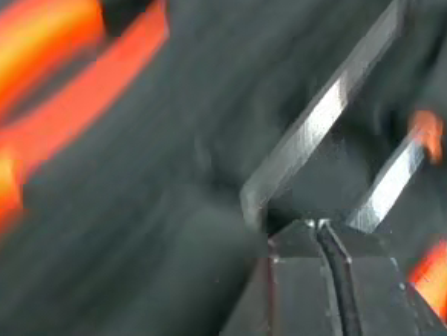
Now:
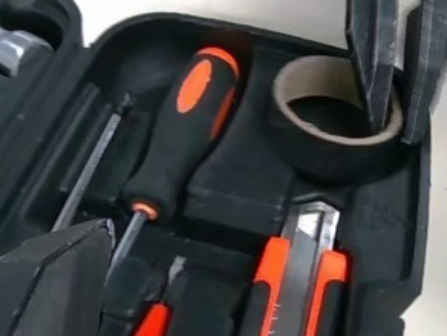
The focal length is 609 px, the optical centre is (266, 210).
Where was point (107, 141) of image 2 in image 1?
[381, 47]
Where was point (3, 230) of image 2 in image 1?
[233, 125]
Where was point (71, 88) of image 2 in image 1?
out of view
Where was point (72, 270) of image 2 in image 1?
on the gripper
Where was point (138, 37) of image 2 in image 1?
out of view
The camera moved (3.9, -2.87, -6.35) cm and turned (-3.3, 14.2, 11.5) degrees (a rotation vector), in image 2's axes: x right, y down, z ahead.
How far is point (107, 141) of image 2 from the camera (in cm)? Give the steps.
In image 1: (381, 47)
Lens distortion: small
Corrected for the turn = (381, 47) rotated by (3.3, -14.2, -11.5) degrees = (192, 6)
Disparity in y = 6 - 141 = -135 px
Pixels from centre = 6 - 210 = -204 px
Depth = (focal length * move down - pixels from centre * move ahead) / disparity = (609 * (-2.87) - (-204) * (-6.35)) / (-135) = (-1747.83 - 1295.4) / (-135) = -3043.23 / (-135) = 22.5 cm
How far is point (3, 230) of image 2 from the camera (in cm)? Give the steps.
In image 1: (233, 125)
Lens distortion: small
Corrected for the turn = (233, 125) rotated by (3.3, -14.2, -11.5) degrees = (55, 108)
Disparity in y = 108 - 230 = -122 px
Pixels from centre = 108 - 210 = -102 px
Depth = (focal length * move down - pixels from centre * move ahead) / disparity = (609 * (-2.87) - (-102) * (-6.35)) / (-122) = (-1747.83 - 647.7) / (-122) = -2395.53 / (-122) = 19.6 cm
